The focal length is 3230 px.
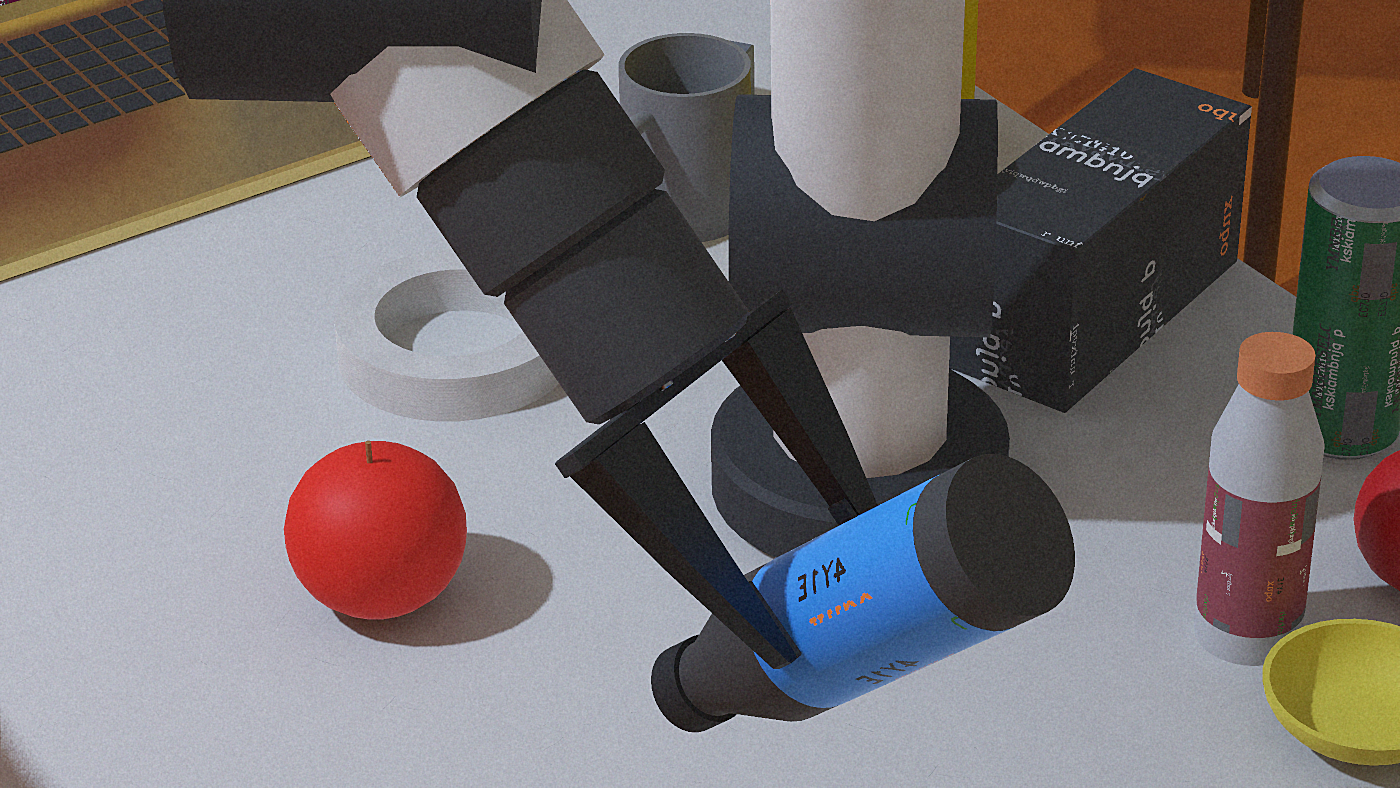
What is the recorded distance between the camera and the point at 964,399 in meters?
1.457

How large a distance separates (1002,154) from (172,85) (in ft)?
1.477

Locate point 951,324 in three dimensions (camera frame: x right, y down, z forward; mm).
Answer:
(106, -29, 1356)

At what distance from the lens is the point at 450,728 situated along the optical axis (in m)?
1.328

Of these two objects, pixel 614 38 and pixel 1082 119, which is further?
pixel 614 38

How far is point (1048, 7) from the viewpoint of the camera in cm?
314.1

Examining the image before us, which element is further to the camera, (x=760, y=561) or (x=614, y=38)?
(x=614, y=38)

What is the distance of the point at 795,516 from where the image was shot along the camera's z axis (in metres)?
1.394

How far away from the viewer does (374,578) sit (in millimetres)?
1347

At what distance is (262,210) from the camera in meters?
1.668

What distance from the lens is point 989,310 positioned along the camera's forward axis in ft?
4.410

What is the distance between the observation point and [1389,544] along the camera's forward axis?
1361mm

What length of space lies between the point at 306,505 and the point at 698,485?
198 millimetres

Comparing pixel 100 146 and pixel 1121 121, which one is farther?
pixel 100 146

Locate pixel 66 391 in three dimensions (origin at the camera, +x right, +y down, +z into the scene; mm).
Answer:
(-301, -1, 1534)

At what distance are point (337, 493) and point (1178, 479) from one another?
0.386m

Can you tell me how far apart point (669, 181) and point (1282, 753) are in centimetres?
47.1
